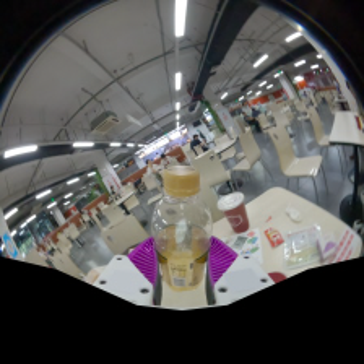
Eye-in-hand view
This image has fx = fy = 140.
how far between the spot at pixel (257, 205) and the pale tabletop at (301, 212)
(1) 3 cm
(2) 6 cm
(3) 21 cm
(4) 11 cm
=> 3
how far between the spot at pixel (203, 193) and the red cup at (232, 210)
(1) 115 cm
(2) 46 cm
(3) 73 cm
(4) 180 cm
=> 2
how far between the spot at pixel (170, 178) and the spot at pixel (100, 132)
(1) 480 cm
(2) 895 cm
=> 1
how far between the spot at pixel (249, 91) and the spot at pixel (281, 164)
(1) 754 cm
(2) 485 cm
=> 1
Give the depth of the pale tabletop at (301, 212) relative to the camera.
(1) 7 cm
(2) 15 cm
(3) 70 cm
(4) 33 cm
=> 4
Would you say the red cup at (232, 210) is behind the spot at pixel (249, 91), depth-wise, from the camera's view?
(1) Yes
(2) No
=> 2
What depth does the camera see the spot at pixel (281, 164) at?
(1) 197 cm
(2) 110 cm
=> 2
